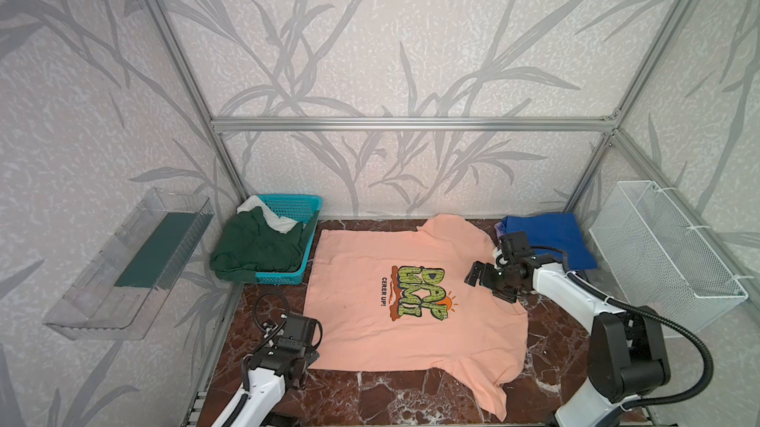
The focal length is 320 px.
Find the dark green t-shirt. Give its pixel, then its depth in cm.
(244, 246), 105.8 cm
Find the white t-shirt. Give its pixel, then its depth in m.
(283, 224), 1.210 m
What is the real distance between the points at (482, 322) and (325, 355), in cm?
46.4
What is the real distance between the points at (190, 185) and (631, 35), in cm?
122.6
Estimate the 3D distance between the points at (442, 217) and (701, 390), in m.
0.892
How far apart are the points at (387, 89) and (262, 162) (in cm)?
48.7
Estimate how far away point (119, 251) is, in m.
0.675
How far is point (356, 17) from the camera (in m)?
0.784
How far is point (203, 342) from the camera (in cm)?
96.4
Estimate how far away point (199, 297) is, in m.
0.949
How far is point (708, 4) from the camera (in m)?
0.709
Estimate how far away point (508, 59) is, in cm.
86.0
